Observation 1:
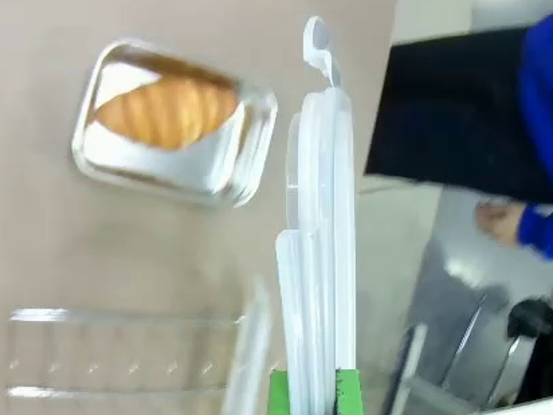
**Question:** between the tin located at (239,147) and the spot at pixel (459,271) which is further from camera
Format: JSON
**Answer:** {"result": "spot at pixel (459,271)"}

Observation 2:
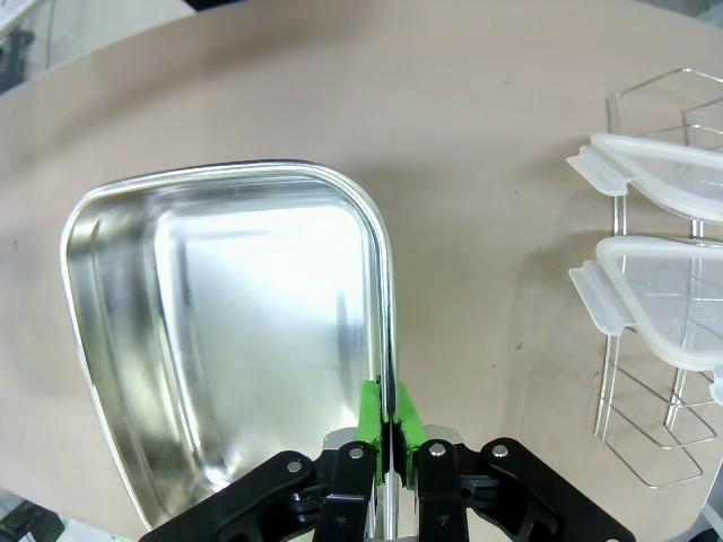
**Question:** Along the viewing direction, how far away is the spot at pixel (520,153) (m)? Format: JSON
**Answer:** {"result_m": 0.269}

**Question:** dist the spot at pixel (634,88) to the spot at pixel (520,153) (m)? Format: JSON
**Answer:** {"result_m": 0.113}

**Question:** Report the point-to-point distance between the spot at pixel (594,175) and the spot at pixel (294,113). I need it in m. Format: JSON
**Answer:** {"result_m": 0.227}

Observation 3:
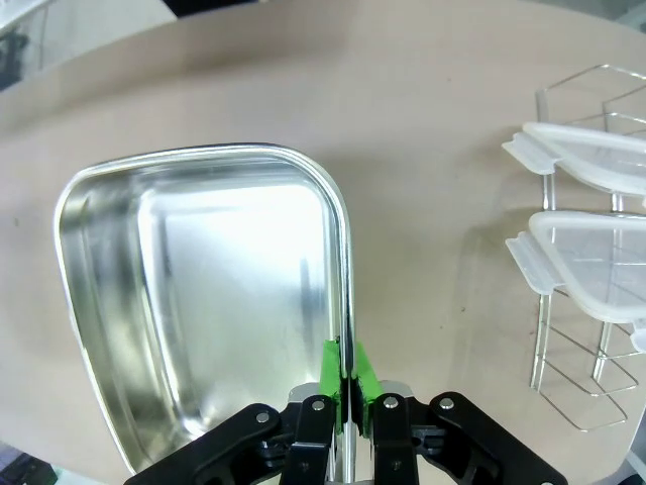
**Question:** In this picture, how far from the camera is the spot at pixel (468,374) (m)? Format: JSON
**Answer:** {"result_m": 0.312}

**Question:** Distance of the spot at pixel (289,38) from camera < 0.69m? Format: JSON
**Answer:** {"result": true}

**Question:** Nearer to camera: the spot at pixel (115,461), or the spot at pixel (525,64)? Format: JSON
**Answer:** {"result": "spot at pixel (525,64)"}

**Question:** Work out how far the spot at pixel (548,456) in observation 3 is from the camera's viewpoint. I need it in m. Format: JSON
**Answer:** {"result_m": 0.305}

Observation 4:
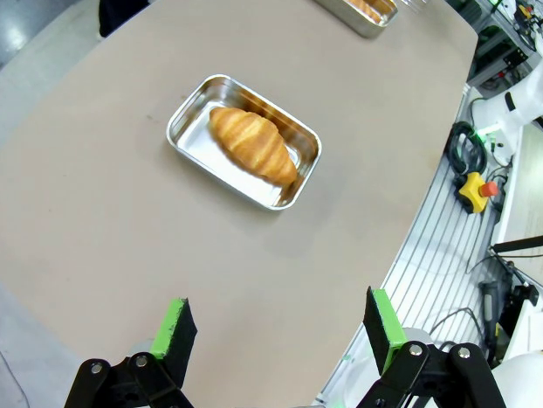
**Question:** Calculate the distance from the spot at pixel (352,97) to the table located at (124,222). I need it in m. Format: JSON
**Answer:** {"result_m": 0.424}

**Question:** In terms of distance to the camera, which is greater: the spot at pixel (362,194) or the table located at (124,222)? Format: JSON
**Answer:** {"result": "spot at pixel (362,194)"}

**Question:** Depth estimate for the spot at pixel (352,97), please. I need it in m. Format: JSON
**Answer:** {"result_m": 0.529}

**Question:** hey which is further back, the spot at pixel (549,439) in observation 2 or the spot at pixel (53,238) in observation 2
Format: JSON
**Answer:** {"result": "spot at pixel (53,238) in observation 2"}

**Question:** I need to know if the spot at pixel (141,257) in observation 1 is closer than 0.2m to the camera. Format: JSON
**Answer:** {"result": false}

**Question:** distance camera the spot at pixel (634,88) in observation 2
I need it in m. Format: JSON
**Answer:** {"result_m": 0.235}

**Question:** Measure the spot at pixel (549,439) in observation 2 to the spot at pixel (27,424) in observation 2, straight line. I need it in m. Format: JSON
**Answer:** {"result_m": 0.727}

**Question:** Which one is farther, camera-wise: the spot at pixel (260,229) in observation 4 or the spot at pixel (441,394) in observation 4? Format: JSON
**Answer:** {"result": "spot at pixel (260,229) in observation 4"}

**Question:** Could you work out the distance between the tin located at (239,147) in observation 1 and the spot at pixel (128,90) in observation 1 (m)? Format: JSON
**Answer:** {"result_m": 0.136}

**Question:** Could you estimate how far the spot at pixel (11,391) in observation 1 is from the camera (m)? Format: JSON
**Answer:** {"result_m": 0.438}

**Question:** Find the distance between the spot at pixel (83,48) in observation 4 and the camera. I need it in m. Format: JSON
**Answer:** {"result_m": 1.292}

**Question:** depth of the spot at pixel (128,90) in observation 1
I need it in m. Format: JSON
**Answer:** {"result_m": 0.426}

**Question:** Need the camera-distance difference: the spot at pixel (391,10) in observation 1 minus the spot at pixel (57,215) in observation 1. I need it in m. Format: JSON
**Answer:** {"result_m": 0.115}

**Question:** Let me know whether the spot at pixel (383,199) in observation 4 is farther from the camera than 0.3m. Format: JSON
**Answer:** {"result": true}

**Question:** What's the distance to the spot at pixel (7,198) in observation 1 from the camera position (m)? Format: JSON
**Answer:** {"result_m": 0.427}

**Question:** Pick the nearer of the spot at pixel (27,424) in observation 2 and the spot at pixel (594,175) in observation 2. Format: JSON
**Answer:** {"result": "spot at pixel (594,175) in observation 2"}

